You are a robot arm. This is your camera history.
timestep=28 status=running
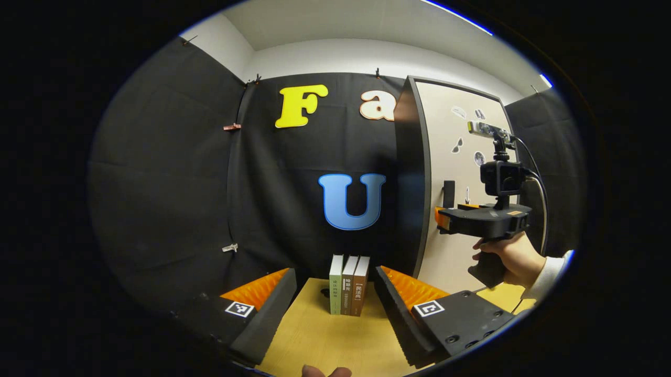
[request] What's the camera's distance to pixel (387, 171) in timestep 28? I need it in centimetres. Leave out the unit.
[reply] 83.6
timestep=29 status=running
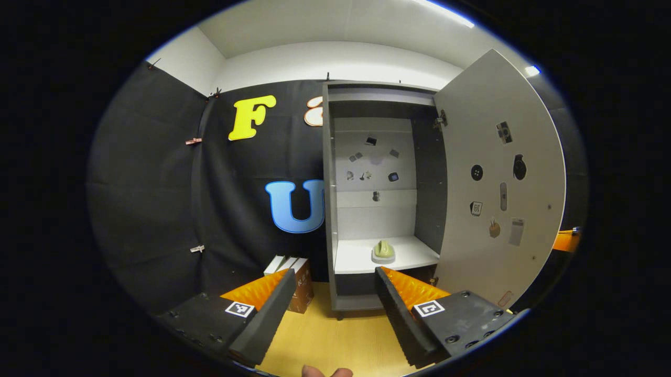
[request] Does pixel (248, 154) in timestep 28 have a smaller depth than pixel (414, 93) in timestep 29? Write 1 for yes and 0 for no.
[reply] 0
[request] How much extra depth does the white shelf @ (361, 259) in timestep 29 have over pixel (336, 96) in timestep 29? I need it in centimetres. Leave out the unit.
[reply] 8.0
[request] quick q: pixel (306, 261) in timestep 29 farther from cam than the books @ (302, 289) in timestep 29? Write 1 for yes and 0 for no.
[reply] 1
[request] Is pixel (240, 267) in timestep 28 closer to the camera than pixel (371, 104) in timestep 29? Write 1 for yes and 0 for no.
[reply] 0
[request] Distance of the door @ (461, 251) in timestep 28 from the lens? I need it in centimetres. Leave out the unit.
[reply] 36.9
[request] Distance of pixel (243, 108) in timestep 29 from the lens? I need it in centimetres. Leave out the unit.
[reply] 83.3
